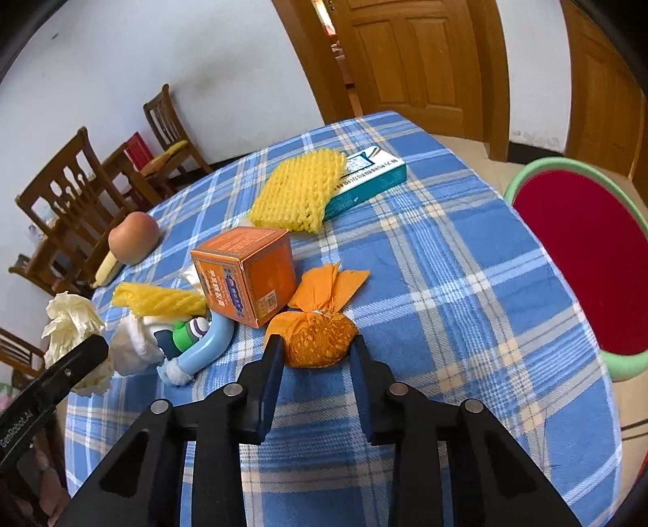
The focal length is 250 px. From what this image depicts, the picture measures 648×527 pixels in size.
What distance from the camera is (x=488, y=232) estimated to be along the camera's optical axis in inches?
5.60

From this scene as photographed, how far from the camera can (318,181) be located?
17.5 cm

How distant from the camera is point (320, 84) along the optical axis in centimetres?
98.6

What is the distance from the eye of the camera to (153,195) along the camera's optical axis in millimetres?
1107

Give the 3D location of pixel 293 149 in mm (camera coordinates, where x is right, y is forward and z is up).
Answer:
(-34, 311, 174)

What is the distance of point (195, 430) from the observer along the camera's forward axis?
0.063 m

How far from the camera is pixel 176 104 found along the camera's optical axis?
1.252 metres

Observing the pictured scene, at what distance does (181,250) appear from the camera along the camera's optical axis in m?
0.255

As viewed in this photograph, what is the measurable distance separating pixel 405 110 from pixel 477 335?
155.1 centimetres

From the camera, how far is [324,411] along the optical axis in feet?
0.380

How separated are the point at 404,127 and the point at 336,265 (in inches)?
9.40

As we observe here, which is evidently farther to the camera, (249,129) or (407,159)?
(249,129)

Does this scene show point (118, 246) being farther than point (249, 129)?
No

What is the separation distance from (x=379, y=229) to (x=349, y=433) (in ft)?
0.440

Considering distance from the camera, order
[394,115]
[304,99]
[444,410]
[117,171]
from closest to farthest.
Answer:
[444,410] < [394,115] < [117,171] < [304,99]

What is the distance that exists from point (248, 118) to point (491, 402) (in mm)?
1676

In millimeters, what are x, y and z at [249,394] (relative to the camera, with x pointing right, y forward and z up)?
(-24, 78, -40)
